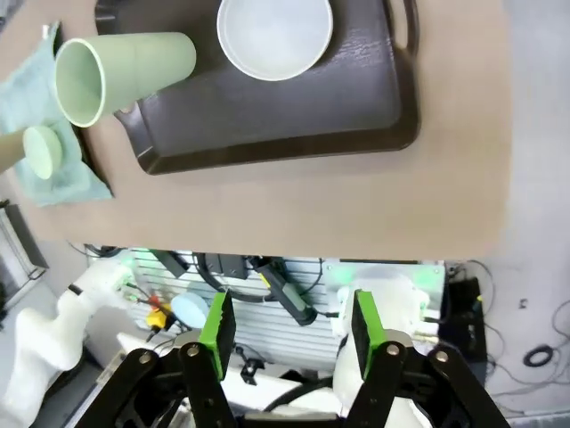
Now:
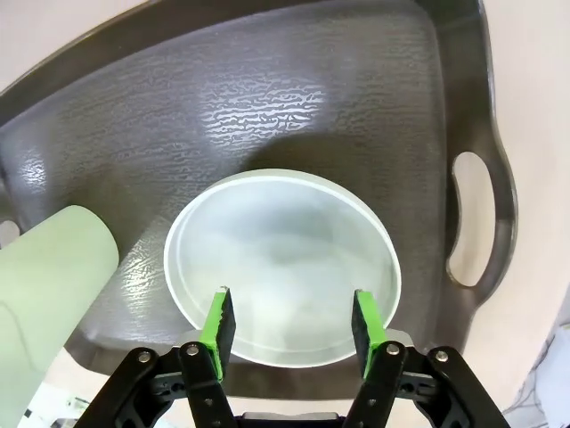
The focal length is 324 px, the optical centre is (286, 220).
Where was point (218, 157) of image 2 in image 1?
out of view
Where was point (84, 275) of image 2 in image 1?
[175, 52]
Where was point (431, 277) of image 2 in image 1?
[386, 51]
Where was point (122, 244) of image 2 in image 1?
[199, 51]
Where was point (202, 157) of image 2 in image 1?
out of view
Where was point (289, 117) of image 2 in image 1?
out of view
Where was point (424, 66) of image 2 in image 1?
out of view
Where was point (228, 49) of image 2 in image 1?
out of view
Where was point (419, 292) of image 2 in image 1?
[381, 64]
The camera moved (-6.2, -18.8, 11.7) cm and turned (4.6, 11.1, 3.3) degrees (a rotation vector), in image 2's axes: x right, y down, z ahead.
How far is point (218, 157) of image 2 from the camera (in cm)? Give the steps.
In image 1: out of view, so can't triangulate
Depth ≈ 17.8 cm
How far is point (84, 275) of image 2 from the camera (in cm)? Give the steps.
In image 1: (175, 52)
Lens distortion: too large to triangulate
Depth ≈ 17.9 cm
